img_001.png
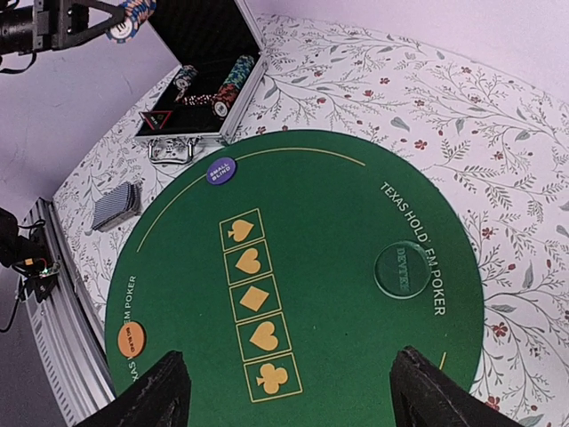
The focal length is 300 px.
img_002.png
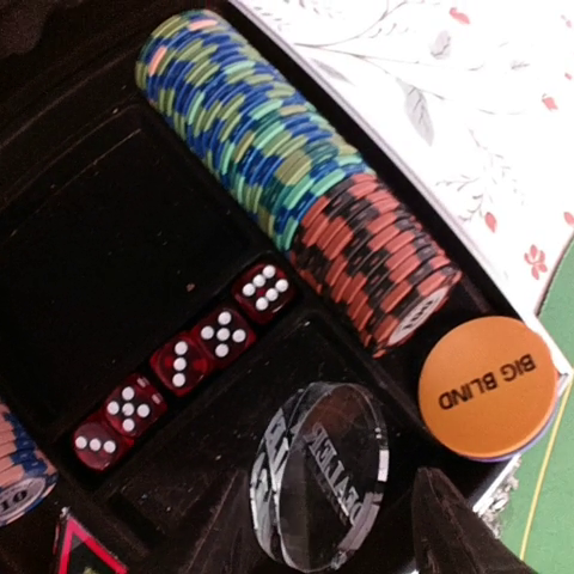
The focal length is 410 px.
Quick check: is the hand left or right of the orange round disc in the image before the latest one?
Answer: right
